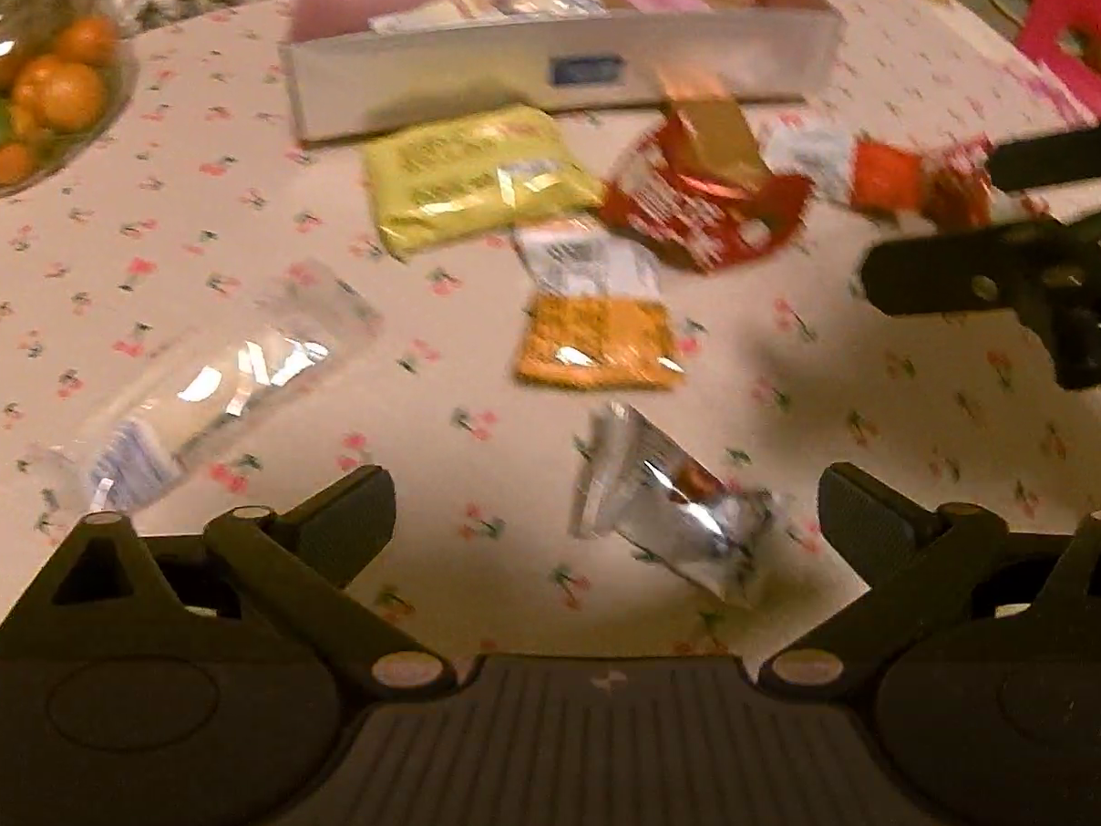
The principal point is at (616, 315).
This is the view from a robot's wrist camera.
Using a camera-centered coordinate system with x right, y down, z forward, where is the yellow snack packet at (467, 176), in m? -0.051, -0.050, 0.242
